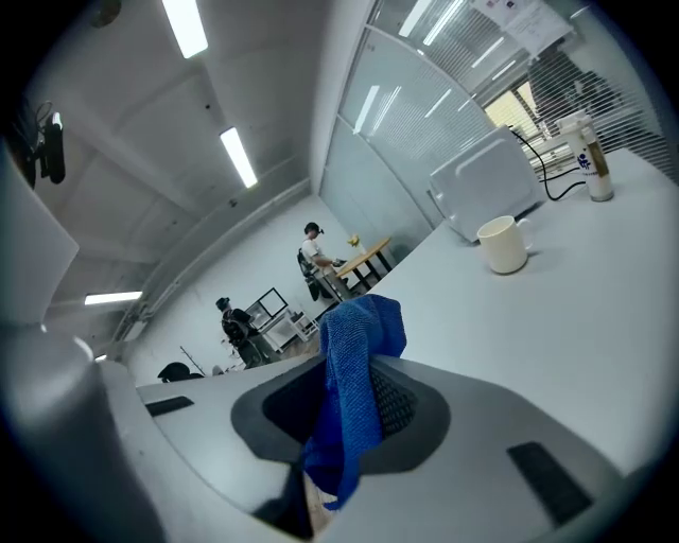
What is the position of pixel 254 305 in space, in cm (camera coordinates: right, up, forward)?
(-165.8, -60.8, 271.5)

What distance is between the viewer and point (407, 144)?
1216 mm

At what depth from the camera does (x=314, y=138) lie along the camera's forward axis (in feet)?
7.153

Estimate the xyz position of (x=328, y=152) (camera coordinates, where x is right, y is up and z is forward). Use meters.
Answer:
(-0.243, 1.941, 2.201)

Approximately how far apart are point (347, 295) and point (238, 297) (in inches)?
98.23

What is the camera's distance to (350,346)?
87 millimetres

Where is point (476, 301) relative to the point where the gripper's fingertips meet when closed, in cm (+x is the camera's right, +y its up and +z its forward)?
(24.0, 0.3, 12.4)

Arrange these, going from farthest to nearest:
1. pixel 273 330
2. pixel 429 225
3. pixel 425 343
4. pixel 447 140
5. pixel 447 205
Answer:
pixel 273 330 → pixel 429 225 → pixel 447 140 → pixel 447 205 → pixel 425 343

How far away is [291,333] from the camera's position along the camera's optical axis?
127.21 inches

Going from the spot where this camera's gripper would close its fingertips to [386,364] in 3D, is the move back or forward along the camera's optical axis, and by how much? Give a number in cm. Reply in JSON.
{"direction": "back", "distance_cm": 2.9}

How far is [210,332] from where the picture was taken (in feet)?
9.500

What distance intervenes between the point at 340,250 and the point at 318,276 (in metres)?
1.335

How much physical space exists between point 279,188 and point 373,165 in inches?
99.52

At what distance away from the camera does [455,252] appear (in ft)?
1.391

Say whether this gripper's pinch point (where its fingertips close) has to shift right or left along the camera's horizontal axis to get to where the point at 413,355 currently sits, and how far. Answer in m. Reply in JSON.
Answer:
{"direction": "right", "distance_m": 0.128}

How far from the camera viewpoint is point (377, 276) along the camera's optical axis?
8.194 ft

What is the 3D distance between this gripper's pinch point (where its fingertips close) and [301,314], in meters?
3.148

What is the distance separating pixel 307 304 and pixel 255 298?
1.152 meters

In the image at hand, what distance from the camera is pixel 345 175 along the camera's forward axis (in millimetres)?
2300

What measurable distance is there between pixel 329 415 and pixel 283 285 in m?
3.500

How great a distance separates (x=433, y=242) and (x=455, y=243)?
192mm

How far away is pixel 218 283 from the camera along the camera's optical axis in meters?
3.052

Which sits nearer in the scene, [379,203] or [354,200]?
[379,203]

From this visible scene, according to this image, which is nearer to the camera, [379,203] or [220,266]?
[379,203]

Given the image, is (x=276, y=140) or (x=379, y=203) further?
(x=276, y=140)

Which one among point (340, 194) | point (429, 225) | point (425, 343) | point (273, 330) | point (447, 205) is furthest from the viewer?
point (273, 330)

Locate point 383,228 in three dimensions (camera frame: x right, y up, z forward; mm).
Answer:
(620, 693, 2391)
